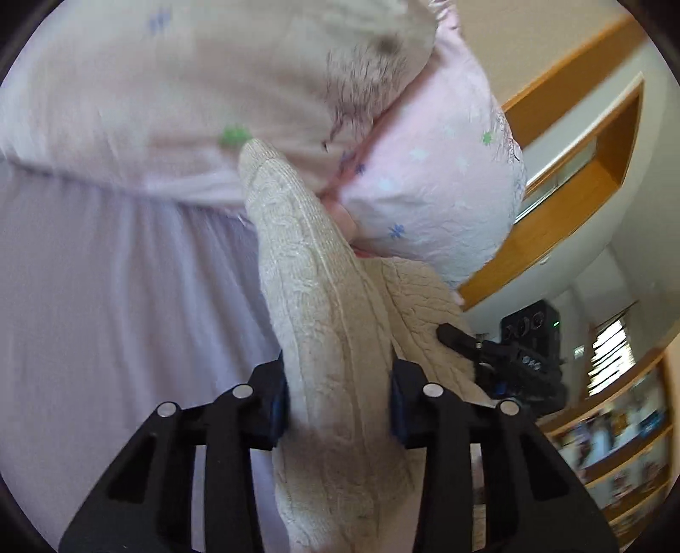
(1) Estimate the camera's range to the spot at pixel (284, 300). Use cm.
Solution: 10.2 cm from the camera.
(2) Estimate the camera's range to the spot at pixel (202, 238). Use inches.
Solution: I'd say 7.7 in.
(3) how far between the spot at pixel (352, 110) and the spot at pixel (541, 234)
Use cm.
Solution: I'd say 181.8 cm.
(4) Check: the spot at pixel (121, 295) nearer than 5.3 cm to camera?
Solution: no
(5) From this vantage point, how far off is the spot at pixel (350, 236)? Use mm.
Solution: Roughly 331 mm.
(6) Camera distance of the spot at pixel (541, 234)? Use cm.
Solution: The depth is 139.0 cm.
